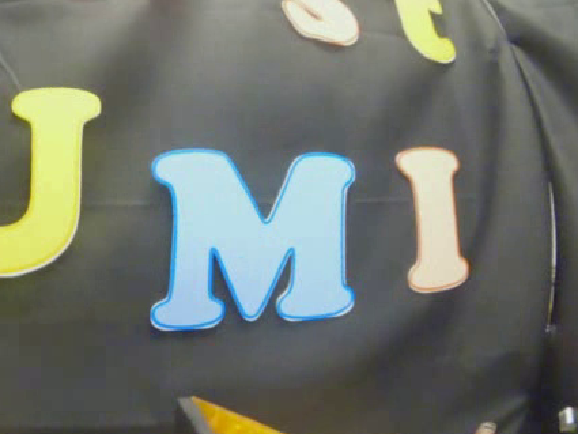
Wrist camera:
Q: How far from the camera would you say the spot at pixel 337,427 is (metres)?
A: 0.783 metres.
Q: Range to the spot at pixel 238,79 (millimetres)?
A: 745 millimetres.
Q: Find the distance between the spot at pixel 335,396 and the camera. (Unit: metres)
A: 0.764 metres.
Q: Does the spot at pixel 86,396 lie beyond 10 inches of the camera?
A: Yes.
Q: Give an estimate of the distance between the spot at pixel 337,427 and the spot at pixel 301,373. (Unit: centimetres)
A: 19.3 centimetres.
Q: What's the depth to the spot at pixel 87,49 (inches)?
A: 25.0 inches.
